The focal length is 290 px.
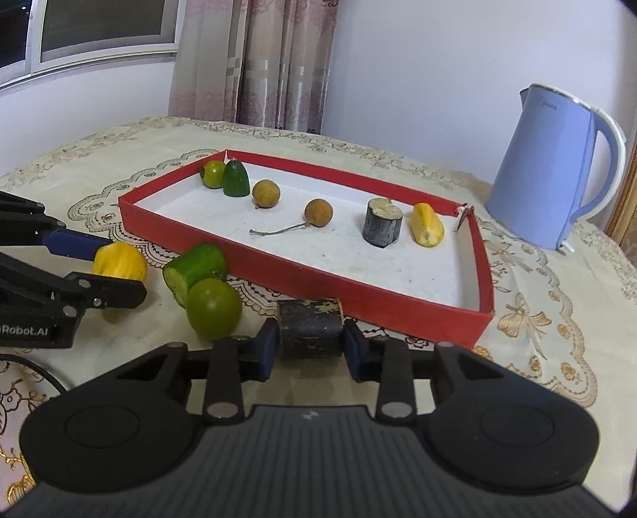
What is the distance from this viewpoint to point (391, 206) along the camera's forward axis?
28.2cm

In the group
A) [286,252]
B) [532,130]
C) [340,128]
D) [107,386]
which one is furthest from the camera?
[340,128]

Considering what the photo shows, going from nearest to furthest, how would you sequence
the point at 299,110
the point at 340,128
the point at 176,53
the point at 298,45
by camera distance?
the point at 176,53 < the point at 298,45 < the point at 299,110 < the point at 340,128

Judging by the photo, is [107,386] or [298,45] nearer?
[107,386]

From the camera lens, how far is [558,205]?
311mm

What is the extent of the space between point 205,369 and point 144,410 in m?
0.034

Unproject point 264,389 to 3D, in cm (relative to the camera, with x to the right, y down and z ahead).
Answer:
(-2.4, 7.4, 14.7)

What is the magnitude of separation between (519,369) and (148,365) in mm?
228

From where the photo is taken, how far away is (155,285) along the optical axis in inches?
7.90

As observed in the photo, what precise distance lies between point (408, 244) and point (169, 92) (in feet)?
3.606

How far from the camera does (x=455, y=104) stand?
0.948 m

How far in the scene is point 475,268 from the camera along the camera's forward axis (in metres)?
0.229

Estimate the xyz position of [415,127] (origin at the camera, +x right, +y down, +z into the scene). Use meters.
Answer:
(0.437, -0.515, 1.093)

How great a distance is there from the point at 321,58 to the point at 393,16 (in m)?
0.387

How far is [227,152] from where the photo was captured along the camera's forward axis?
38.0 centimetres

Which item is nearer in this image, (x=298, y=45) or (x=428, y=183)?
(x=428, y=183)

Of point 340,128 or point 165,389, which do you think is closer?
point 165,389

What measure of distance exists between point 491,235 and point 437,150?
87.3cm

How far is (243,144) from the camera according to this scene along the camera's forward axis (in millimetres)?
509

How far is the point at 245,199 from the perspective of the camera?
324mm

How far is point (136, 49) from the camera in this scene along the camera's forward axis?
73.1cm

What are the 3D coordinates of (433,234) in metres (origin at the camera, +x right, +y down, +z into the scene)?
(0.123, -0.017, 0.277)

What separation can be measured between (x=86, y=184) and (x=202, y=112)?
661 mm
